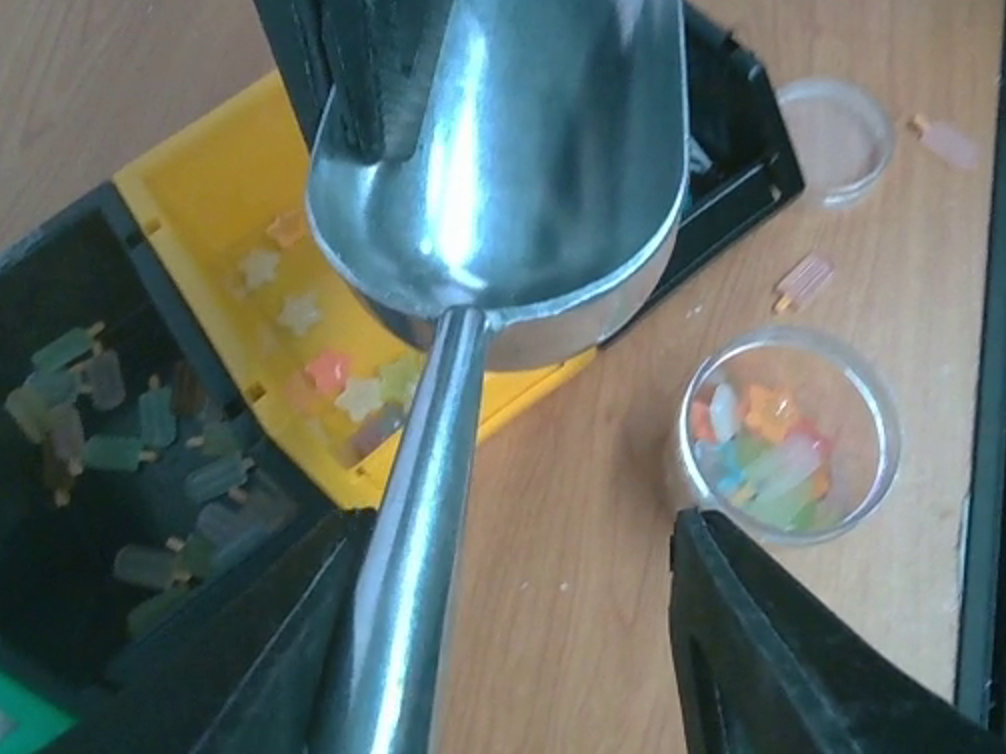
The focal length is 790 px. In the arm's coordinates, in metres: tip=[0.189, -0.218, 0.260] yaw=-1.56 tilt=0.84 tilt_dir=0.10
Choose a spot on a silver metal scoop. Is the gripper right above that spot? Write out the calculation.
Silver metal scoop: at (503, 249)
Spot straight below the gripper: (587, 593)
Gap right in the image ≈ -0.008 m
Gap up in the image ≈ 0.056 m
Image right, in the arm's axes = (cos(yaw), sin(yaw)) = (cos(-1.56), sin(-1.56)) = (0.011, -1.000)
Image up, in the arm's axes = (-sin(yaw), cos(yaw)) = (1.000, 0.011)
Move = gap right × image right + gap up × image up = -0.008 × (0.011, -1.000) + 0.056 × (1.000, 0.011) = (0.056, 0.009) m
New position = tip + move = (0.189, -0.218) + (0.056, 0.009) = (0.245, -0.209) m
Length of the move = √(0.056² + 0.009²) = 0.057 m
Lined up (within 0.02 m)? 0.057 ≥ 0.02, so no
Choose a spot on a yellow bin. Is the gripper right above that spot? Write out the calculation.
Yellow bin: at (215, 199)
Spot straight below the gripper: (587, 593)
Gap right in the image ≈ -0.167 m
Gap up in the image ≈ 0.170 m
Image right, in the arm's axes = (cos(yaw), sin(yaw)) = (cos(-1.56), sin(-1.56)) = (0.011, -1.000)
Image up, in the arm's axes = (-sin(yaw), cos(yaw)) = (1.000, 0.011)
Move = gap right × image right + gap up × image up = -0.167 × (0.011, -1.000) + 0.170 × (1.000, 0.011) = (0.168, 0.169) m
New position = tip + move = (0.189, -0.218) + (0.168, 0.169) = (0.357, -0.049) m
Length of the move = √(0.168² + 0.169²) = 0.238 m
Lined up (within 0.02 m)? 0.238 ≥ 0.02, so no
